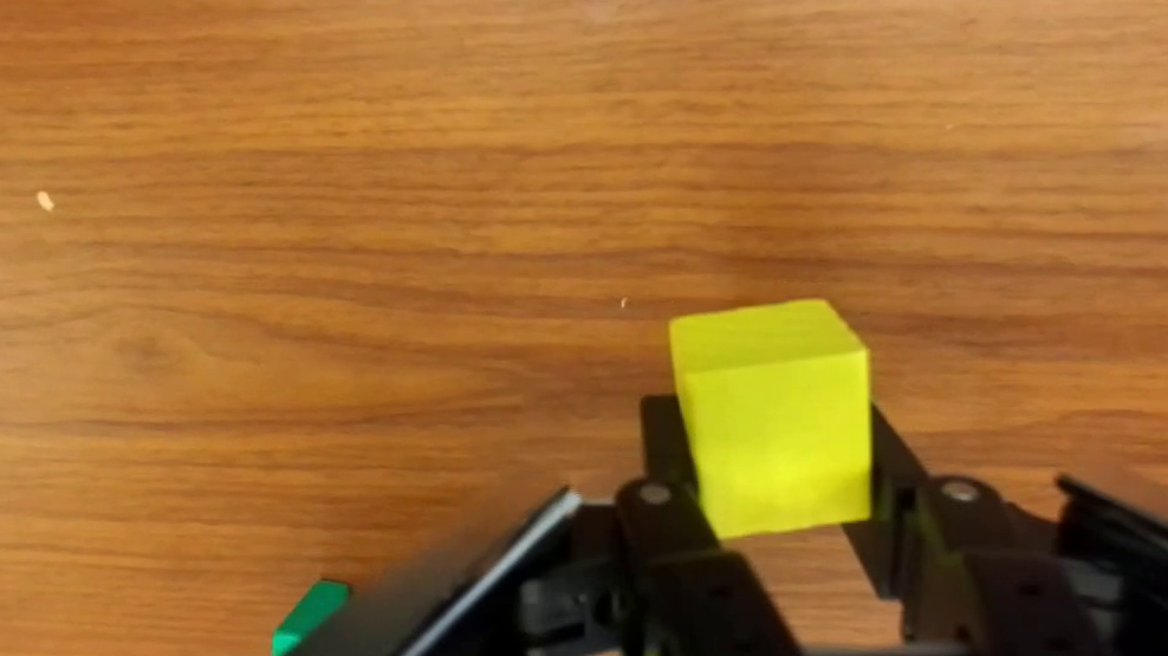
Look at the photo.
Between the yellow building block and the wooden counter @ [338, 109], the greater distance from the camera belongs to the wooden counter.
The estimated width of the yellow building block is 31 mm.
